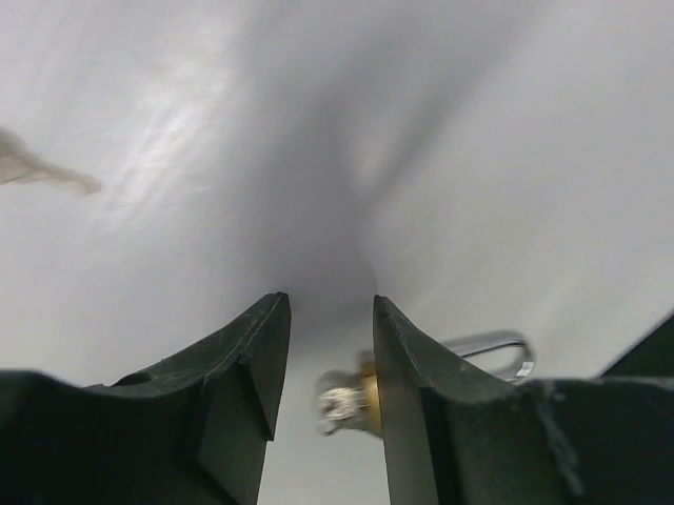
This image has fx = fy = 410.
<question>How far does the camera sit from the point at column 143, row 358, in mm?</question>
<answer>~152 millimeters</answer>
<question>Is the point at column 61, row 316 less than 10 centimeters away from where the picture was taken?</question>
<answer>no</answer>
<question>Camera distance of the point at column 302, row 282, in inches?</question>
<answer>~5.8 inches</answer>
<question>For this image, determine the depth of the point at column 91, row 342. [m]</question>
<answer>~0.146 meters</answer>
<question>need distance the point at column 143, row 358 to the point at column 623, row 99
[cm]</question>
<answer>~19.1 centimeters</answer>
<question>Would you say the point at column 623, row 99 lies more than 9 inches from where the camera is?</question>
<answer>no</answer>
